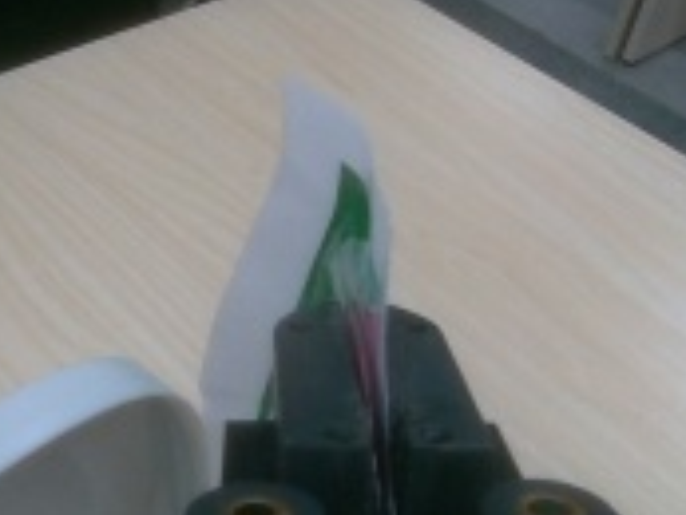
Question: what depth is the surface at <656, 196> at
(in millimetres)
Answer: Approx. 468 millimetres

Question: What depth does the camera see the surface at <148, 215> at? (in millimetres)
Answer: Approx. 414 millimetres

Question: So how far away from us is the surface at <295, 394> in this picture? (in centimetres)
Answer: Approx. 9 centimetres

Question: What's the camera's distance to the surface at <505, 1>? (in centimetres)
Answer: Approx. 192 centimetres

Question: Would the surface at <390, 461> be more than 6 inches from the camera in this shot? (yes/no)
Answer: No

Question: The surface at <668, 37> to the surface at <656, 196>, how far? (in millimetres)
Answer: Approx. 1481 millimetres

